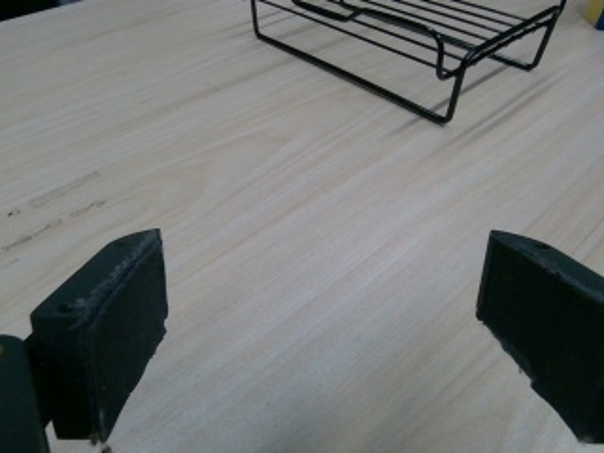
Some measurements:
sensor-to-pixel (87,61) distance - 336 millimeters
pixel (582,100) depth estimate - 277 millimeters
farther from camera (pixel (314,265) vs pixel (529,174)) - pixel (529,174)
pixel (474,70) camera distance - 309 millimeters
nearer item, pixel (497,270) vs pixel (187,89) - pixel (497,270)
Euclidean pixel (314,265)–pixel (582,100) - 226 millimeters
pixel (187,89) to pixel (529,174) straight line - 231 millimeters
